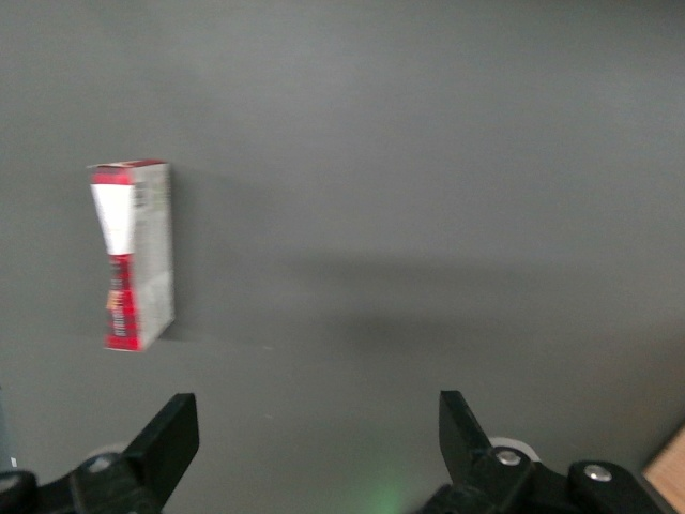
Q1. Horizontal alignment with the box near 133,254 requires moving which way, left or right?
1: left
2: right
A1. 1

Q2. What's the forward offset of the box near 133,254 from the fingertips along the tool axis?
1: 0.30 m
2: 0.19 m
A2. 1

